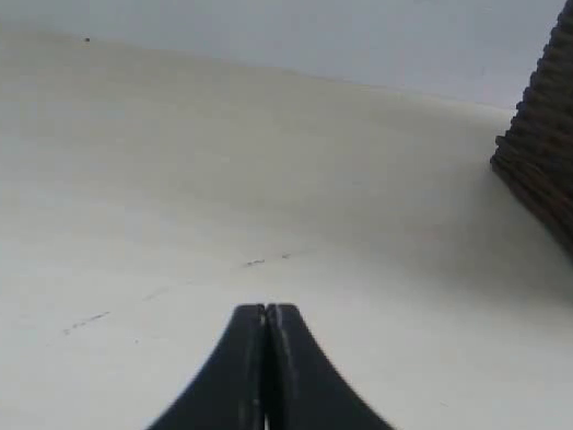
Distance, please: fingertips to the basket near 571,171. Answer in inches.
Estimated at 17.3 inches.
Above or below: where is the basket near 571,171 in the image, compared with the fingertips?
The basket near 571,171 appears above the fingertips in the image.
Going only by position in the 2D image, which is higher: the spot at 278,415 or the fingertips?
The fingertips are higher in the 2D image.
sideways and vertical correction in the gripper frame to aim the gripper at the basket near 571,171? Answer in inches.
Shift 10.3 inches right and 2.7 inches down.
